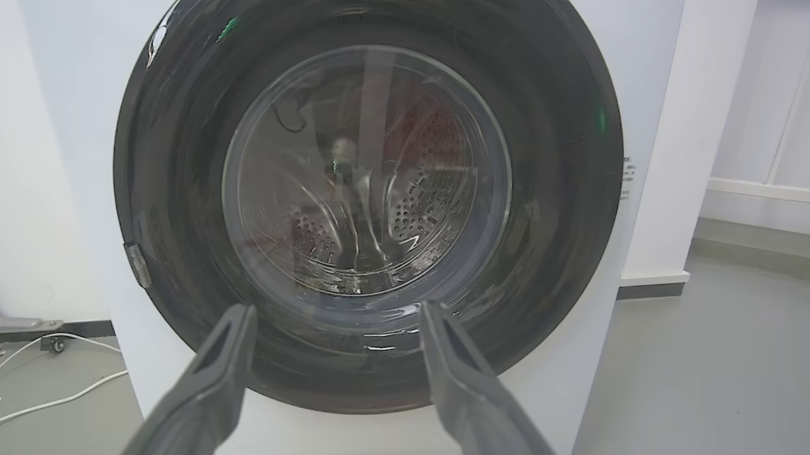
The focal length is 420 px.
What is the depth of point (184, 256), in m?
0.425
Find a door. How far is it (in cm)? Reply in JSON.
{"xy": [570, 217], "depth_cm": 41.1}
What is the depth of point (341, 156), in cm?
44.7
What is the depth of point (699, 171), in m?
1.024
